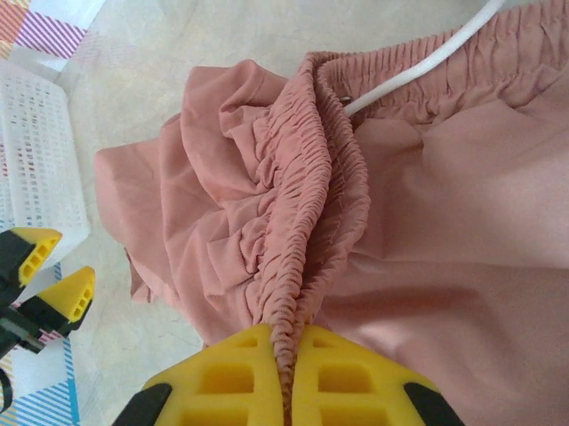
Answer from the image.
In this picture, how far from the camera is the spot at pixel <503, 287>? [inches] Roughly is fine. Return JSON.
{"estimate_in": 7}
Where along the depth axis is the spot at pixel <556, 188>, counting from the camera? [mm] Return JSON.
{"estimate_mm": 145}
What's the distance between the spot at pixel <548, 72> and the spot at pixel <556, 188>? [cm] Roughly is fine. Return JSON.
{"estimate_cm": 6}
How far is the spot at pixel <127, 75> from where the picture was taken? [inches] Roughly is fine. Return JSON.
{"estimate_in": 18}
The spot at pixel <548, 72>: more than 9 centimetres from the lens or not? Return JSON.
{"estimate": true}
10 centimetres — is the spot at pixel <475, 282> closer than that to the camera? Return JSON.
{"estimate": false}
